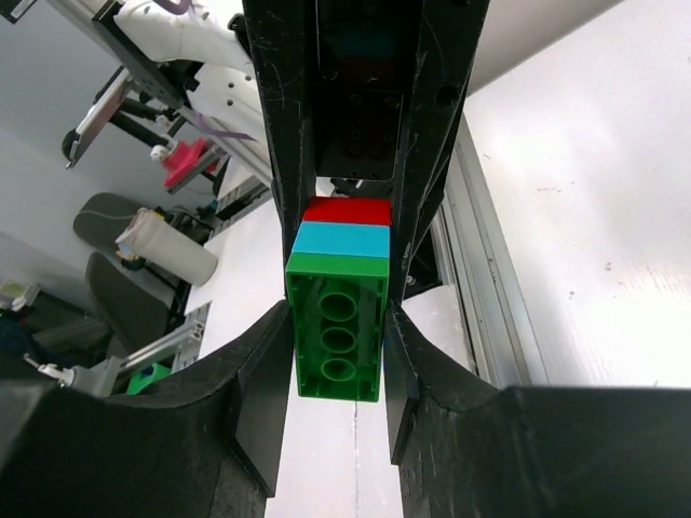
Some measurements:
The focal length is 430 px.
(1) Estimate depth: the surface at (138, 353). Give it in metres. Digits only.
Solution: 0.882
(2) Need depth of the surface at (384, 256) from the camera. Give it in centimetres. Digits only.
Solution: 13.4
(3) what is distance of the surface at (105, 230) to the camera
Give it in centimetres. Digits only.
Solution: 253.8
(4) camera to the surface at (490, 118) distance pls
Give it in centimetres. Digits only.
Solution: 62.2
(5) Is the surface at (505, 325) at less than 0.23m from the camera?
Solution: No.
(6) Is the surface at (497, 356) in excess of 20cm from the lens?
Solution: Yes.
